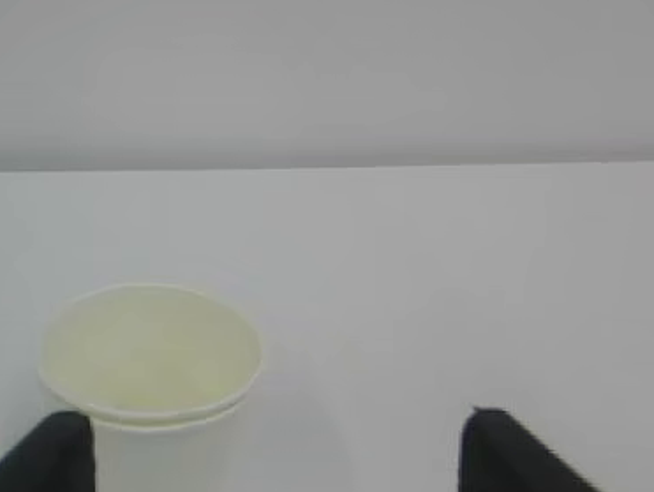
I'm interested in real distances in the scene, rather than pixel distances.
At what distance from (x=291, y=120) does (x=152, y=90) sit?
0.100m

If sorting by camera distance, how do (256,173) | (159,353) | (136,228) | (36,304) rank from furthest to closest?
(256,173) > (136,228) > (36,304) > (159,353)

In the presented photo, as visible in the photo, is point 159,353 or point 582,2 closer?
point 159,353

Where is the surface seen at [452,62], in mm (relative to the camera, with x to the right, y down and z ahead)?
(86, -127, 610)

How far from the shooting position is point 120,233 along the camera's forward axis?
49.3cm

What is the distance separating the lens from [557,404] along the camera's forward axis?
42.3 cm

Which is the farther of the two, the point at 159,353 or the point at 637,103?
the point at 637,103

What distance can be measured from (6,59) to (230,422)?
33.2 cm

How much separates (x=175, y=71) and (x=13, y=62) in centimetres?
10.0

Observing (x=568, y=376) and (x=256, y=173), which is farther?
(x=256, y=173)

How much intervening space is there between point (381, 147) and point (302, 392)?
27.8cm

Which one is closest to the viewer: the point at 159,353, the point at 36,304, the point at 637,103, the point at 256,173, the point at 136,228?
the point at 159,353

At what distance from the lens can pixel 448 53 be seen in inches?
23.78

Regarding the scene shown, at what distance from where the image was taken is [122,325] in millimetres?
312

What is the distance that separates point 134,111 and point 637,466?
0.363m

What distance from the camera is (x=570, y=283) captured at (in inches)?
20.49

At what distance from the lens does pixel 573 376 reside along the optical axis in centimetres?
44.4

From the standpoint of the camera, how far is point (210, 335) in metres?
0.315

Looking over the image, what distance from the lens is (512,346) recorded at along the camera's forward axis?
457mm

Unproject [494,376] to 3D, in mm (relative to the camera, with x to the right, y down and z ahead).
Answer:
(82, 64, 434)

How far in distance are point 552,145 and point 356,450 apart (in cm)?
38.1

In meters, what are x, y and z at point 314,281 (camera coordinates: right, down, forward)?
(-0.007, 0.020, 0.482)

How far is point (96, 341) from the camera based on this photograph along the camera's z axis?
30.5 cm
